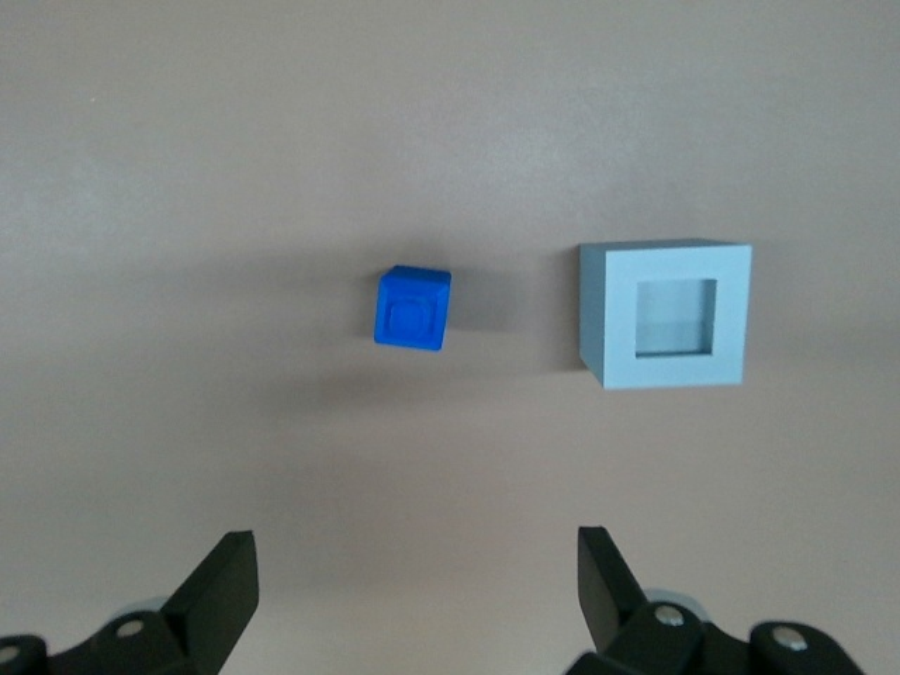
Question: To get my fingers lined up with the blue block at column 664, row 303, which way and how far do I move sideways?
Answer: Right: 145 millimeters

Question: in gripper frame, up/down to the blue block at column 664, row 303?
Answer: Up: 51 millimeters

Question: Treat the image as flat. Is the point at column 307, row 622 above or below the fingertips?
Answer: Below

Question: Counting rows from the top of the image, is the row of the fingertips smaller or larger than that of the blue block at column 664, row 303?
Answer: Larger

